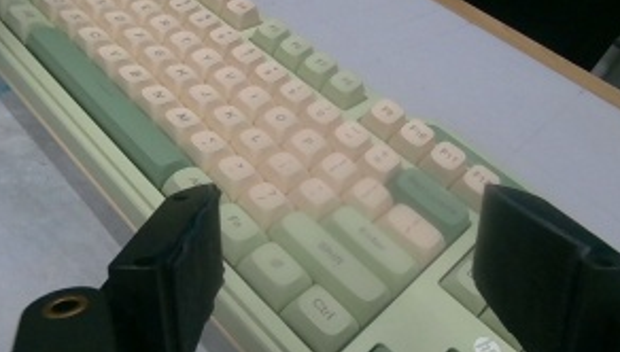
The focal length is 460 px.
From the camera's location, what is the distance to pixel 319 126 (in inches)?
8.70

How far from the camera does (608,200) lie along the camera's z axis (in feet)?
0.953

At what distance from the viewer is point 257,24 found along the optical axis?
0.930 feet

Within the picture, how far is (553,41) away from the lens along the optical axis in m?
1.586

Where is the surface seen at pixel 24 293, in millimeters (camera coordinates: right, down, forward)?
(-103, 43, 164)

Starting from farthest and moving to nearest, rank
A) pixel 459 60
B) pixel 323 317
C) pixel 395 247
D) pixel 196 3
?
pixel 459 60 > pixel 196 3 > pixel 395 247 > pixel 323 317

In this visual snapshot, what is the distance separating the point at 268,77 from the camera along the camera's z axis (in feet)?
0.782

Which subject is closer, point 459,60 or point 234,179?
point 234,179

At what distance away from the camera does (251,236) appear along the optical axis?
170mm

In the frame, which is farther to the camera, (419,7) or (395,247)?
(419,7)

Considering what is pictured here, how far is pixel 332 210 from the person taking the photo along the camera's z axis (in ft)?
0.623

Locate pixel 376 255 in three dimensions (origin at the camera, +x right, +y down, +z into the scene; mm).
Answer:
(26, 31, 175)

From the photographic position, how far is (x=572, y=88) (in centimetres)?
39.3

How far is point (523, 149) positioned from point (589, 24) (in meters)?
1.466

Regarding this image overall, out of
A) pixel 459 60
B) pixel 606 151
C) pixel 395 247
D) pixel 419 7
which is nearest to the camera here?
pixel 395 247

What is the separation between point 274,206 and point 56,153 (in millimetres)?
111

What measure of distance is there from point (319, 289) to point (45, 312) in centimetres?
10.4

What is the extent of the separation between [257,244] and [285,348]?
0.039 m

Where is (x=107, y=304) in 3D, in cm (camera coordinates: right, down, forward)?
(-3.1, 1.9, 6.9)

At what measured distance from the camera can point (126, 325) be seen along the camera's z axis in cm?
7.0

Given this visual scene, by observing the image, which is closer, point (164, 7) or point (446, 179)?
point (446, 179)

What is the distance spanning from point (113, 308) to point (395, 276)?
12.0 centimetres

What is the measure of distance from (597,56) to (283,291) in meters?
1.673
